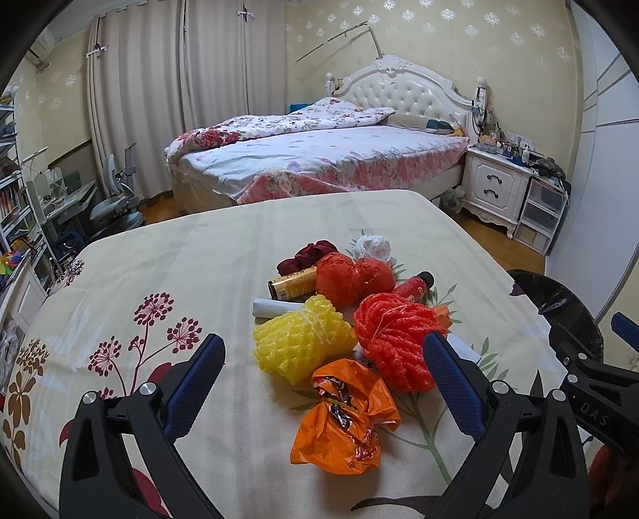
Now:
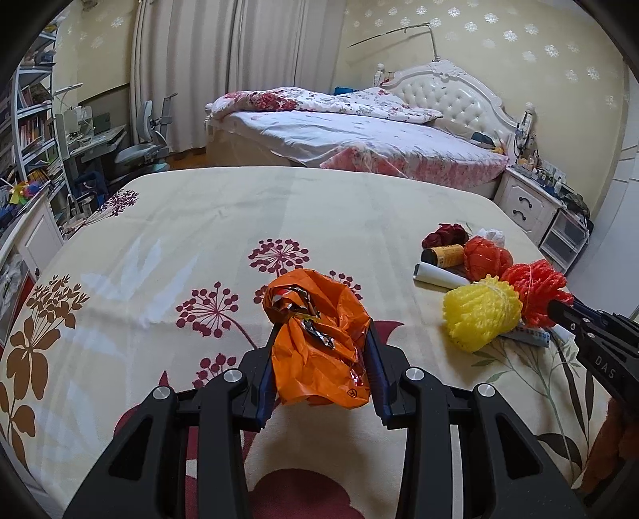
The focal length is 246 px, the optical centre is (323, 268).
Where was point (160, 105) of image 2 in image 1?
[123, 157]
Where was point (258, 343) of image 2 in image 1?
[124, 380]
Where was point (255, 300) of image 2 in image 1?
[129, 348]
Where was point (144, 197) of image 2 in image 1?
[87, 266]
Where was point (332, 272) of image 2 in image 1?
[184, 319]
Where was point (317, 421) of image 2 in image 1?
hidden
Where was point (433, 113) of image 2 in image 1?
[385, 111]
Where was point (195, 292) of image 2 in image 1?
[100, 345]
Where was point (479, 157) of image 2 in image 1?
[432, 145]
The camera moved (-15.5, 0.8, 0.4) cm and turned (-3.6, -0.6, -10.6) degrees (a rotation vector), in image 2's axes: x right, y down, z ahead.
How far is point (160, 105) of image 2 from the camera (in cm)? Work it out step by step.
In image 1: (123, 157)
Lens distortion: too large to triangulate
Depth: about 164.5 cm
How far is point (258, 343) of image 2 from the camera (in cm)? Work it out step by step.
In image 1: (124, 380)
Lens distortion: too large to triangulate
Depth: about 15.8 cm
